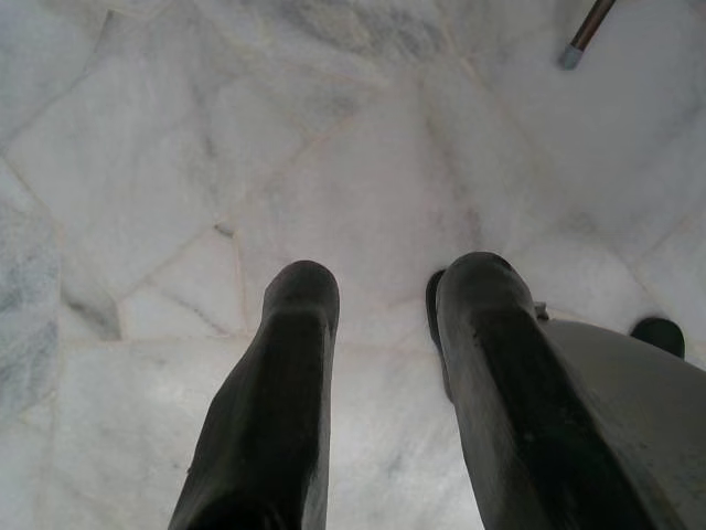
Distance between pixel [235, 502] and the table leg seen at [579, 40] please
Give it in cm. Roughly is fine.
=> 66cm
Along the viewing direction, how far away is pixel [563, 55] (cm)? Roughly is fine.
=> 60cm
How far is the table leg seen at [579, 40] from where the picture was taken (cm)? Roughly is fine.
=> 56cm
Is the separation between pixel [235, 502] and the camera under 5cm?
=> nope
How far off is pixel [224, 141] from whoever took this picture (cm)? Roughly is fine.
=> 63cm
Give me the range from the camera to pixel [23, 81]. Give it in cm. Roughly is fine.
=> 66cm
